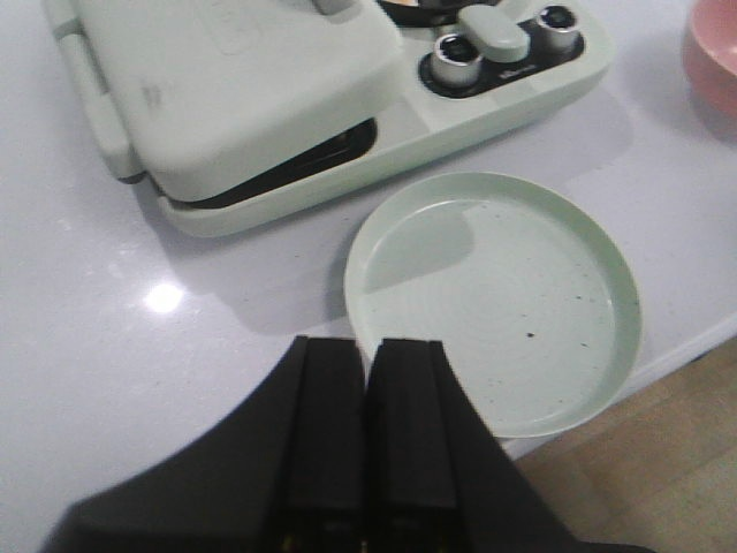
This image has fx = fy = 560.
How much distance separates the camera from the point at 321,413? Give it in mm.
About 90 mm

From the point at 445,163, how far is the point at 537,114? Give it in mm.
About 74 mm

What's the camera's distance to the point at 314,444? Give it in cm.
About 8.3 cm

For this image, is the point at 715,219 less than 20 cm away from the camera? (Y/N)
N

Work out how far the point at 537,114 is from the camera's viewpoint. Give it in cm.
About 41.5 cm

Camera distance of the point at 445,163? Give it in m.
About 0.431 m

